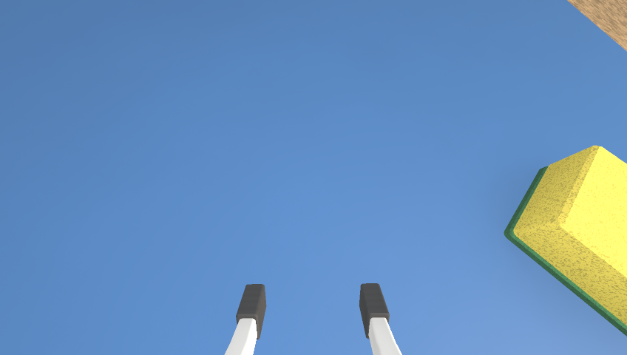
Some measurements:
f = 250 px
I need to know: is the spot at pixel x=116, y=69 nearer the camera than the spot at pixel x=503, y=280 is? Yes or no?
no
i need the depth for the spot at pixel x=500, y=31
approximately 0.235 metres
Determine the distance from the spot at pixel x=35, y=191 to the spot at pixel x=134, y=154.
approximately 0.049 metres
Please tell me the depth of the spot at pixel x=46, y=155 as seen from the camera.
approximately 0.142 metres
